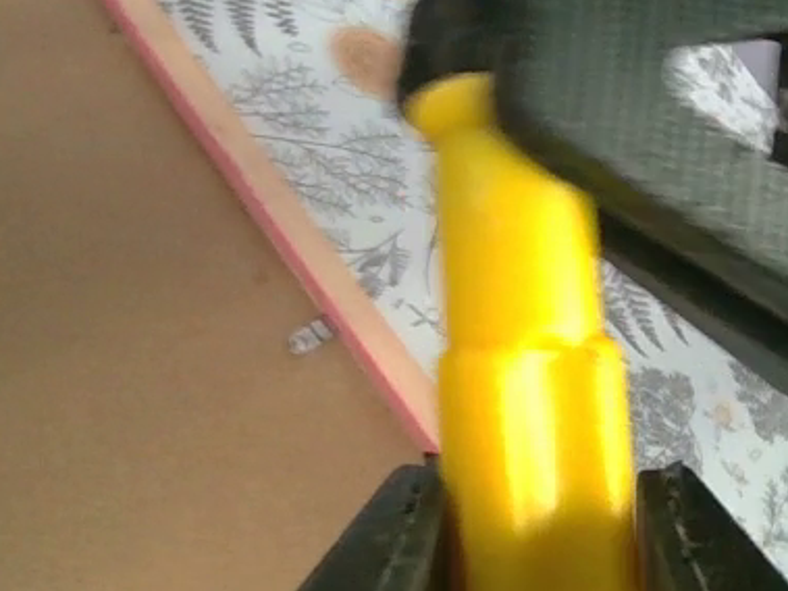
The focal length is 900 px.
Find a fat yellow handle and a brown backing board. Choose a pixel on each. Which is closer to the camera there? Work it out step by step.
Fat yellow handle: pixel (531, 373), depth ≈ 8.1 cm
Brown backing board: pixel (11, 473), depth ≈ 22.6 cm
Compare the depths: 8.1 < 22.6
Closer to the camera: fat yellow handle
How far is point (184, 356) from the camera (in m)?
0.27
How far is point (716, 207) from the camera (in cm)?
8.2
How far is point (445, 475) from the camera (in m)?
0.08
